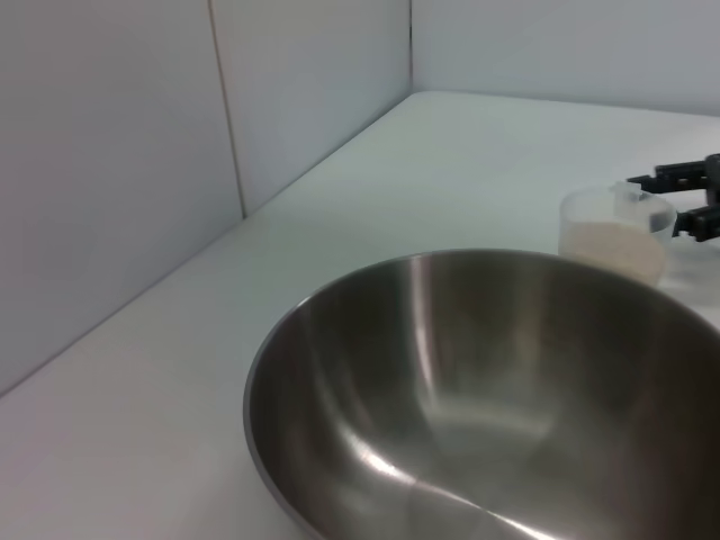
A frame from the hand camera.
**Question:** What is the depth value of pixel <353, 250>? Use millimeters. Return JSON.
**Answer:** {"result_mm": 574}

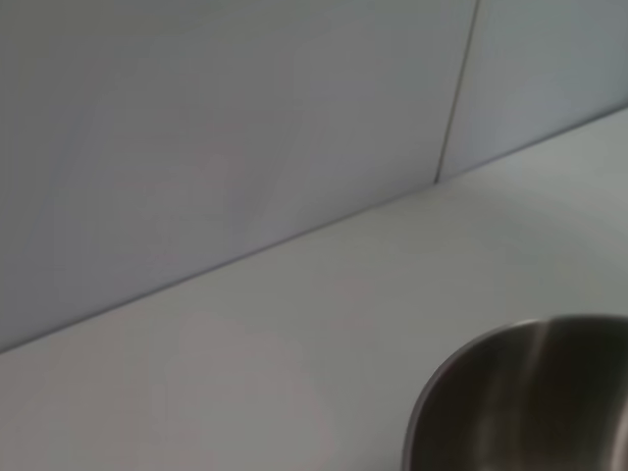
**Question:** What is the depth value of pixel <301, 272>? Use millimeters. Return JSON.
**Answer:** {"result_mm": 447}

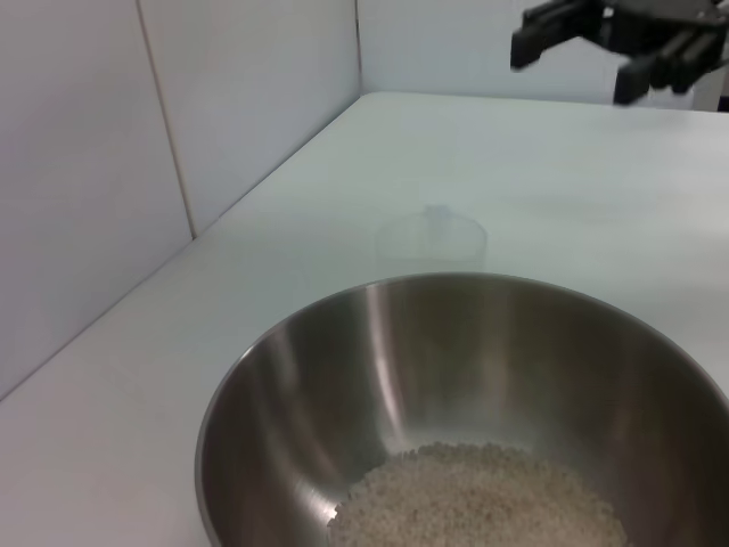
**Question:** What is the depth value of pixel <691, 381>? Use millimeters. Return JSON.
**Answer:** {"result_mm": 307}

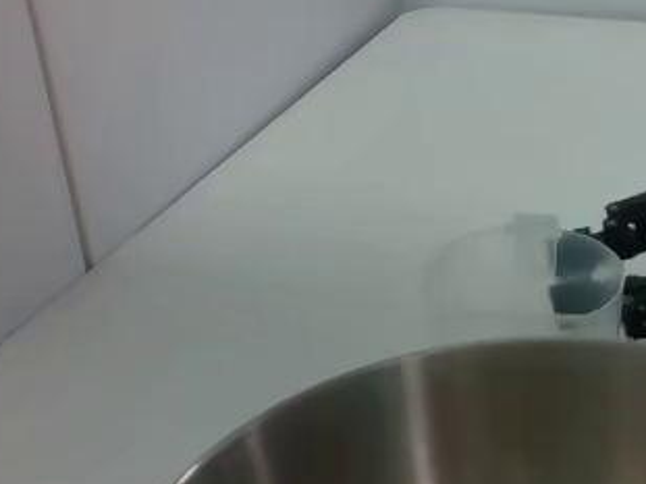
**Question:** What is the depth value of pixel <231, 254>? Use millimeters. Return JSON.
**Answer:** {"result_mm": 621}

